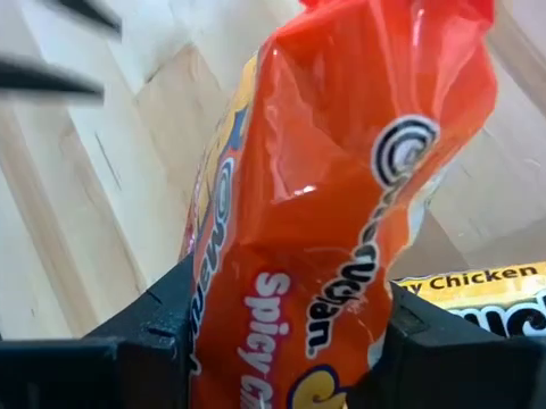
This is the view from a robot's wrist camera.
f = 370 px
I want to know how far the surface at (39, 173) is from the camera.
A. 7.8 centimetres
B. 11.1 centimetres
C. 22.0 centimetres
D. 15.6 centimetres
C. 22.0 centimetres
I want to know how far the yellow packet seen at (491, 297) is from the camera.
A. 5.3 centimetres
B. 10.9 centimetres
B. 10.9 centimetres
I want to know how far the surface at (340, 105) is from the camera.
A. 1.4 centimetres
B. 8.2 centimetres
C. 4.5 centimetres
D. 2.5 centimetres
C. 4.5 centimetres
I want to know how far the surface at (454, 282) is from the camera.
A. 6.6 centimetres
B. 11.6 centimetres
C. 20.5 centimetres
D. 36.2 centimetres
B. 11.6 centimetres
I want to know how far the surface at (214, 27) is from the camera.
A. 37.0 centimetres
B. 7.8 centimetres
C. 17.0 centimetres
C. 17.0 centimetres
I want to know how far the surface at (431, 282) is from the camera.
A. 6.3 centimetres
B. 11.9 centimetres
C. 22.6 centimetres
B. 11.9 centimetres
